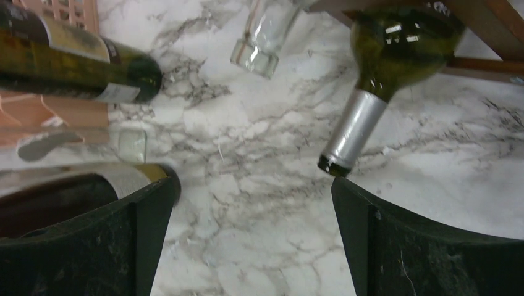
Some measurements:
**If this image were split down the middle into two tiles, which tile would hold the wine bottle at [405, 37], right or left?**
Right

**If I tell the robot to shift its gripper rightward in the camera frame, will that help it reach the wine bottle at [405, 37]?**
Yes

